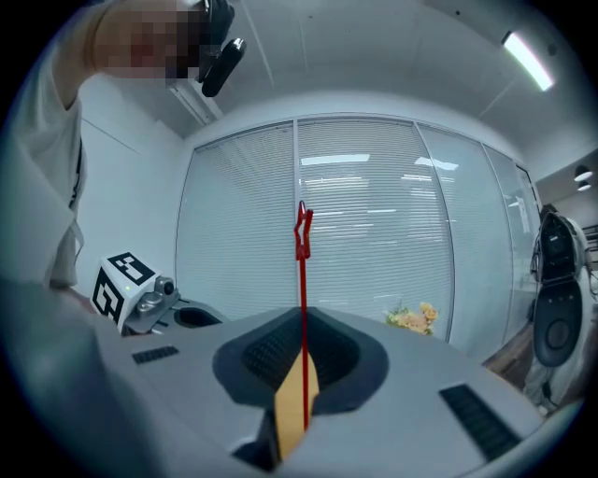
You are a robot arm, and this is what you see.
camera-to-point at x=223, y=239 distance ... 36.2 inches
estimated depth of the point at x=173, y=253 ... 37.9 inches
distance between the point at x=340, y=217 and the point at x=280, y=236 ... 15.3 inches
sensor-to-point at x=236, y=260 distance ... 34.9 inches
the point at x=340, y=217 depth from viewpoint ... 33.1 inches
